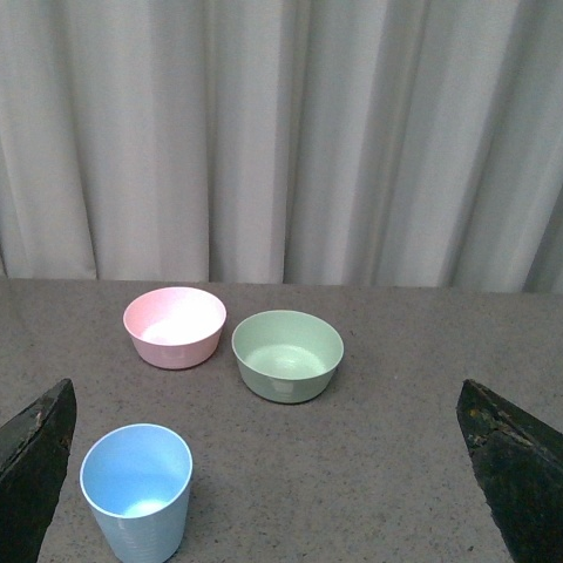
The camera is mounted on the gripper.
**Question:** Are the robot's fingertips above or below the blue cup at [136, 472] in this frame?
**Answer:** The robot's fingertips appear above the blue cup at [136, 472] in the frame.

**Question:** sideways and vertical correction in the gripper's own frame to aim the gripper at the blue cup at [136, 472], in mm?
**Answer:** You'd move 74 mm left and 244 mm down.

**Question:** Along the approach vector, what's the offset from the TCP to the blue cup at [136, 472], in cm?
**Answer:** 17.2 cm from the fingertips.

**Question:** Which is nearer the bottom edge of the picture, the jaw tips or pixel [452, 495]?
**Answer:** Pixel [452, 495] is nearer the bottom of the picture than the jaw tips.

